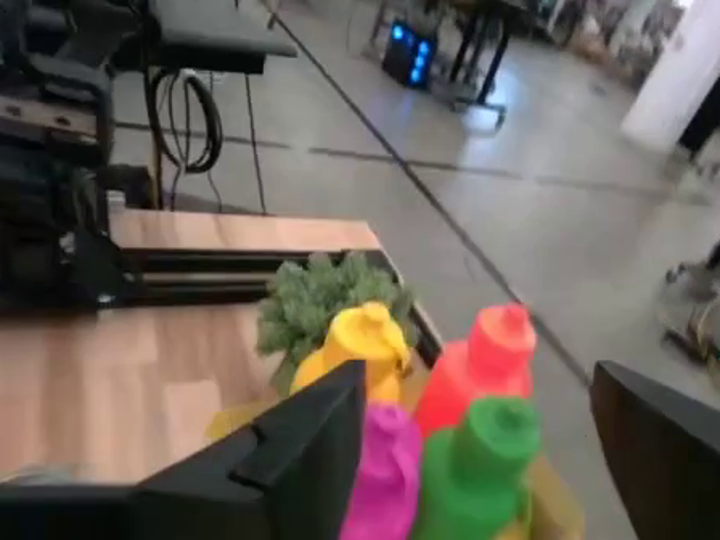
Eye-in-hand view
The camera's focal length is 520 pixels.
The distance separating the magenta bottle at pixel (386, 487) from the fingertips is 16.9 centimeters.
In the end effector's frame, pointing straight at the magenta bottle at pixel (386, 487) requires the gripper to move down.
